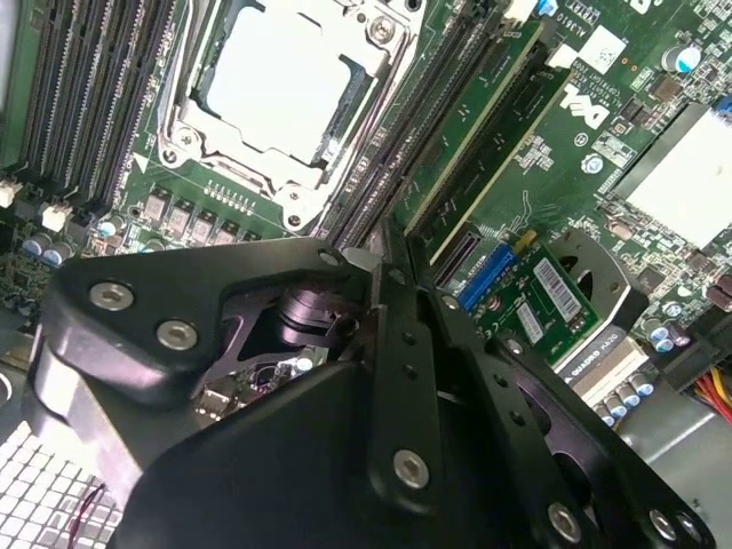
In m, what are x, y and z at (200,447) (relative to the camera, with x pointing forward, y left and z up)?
(0.063, 0.023, -0.025)

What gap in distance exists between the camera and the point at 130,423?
6.5cm

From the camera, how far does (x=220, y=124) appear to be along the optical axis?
0.17 metres

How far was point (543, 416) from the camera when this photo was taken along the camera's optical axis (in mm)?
107

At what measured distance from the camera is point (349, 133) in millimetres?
174

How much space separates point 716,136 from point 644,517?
15.0cm

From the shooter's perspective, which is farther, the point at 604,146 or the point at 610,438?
the point at 604,146

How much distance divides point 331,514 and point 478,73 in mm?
152

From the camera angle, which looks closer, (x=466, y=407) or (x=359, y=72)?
(x=466, y=407)

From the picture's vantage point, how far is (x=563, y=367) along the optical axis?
0.14 meters

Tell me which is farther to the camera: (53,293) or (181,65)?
(181,65)

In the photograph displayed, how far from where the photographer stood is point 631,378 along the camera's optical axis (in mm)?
236

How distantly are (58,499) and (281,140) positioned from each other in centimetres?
24.2

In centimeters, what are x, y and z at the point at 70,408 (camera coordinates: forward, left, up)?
(7.2, 4.7, -2.2)

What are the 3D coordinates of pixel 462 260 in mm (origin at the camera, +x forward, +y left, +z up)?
(195, -42, 5)

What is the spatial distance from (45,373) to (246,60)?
12.4 cm

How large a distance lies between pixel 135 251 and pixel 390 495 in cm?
18.8

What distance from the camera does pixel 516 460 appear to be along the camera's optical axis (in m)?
0.07

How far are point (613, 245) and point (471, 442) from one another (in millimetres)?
150

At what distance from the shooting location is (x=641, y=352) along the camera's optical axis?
0.21 meters

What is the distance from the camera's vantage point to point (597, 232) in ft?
0.64

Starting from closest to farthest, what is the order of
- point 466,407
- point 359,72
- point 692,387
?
point 466,407 → point 359,72 → point 692,387

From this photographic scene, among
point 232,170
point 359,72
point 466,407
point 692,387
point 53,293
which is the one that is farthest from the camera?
point 692,387
